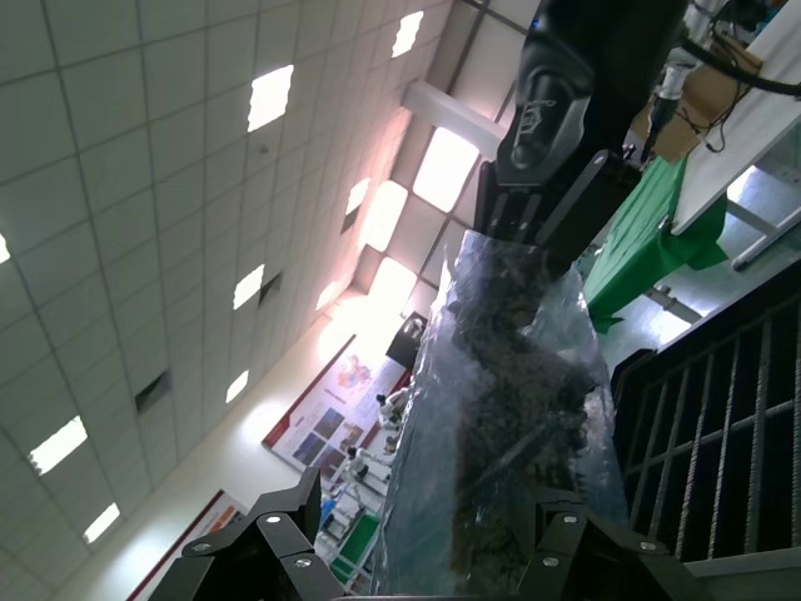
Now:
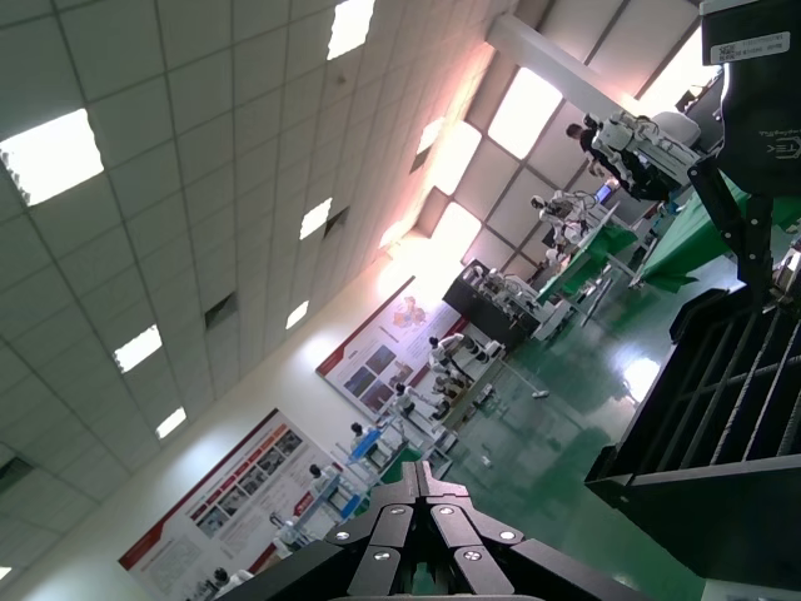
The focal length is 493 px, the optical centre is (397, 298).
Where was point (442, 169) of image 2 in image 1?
[373, 227]
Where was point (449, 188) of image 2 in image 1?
[382, 244]
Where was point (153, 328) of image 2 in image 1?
[75, 420]
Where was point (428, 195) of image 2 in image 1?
[362, 253]
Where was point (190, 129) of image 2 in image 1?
[107, 208]
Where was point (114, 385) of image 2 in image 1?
[31, 489]
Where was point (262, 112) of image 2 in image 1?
[184, 185]
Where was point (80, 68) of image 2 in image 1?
out of view
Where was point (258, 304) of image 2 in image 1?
[193, 381]
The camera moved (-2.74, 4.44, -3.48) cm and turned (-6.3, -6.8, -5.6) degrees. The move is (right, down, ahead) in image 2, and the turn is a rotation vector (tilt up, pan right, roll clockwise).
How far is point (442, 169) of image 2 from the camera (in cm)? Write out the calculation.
In image 1: (373, 227)
Lens distortion: small
Corrected for the turn = (373, 227) rotated by (6.3, 6.8, 5.6) degrees = (442, 171)
Shift in y = 171 - 169 = 2 px, too small to triangulate
Depth ≈ 934.8 cm
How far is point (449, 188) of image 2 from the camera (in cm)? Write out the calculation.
In image 1: (382, 244)
Lens distortion: small
Corrected for the turn = (382, 244) rotated by (6.3, 6.8, 5.6) degrees = (449, 190)
Shift in y = 190 - 188 = 2 px, too small to triangulate
Depth ≈ 943.0 cm
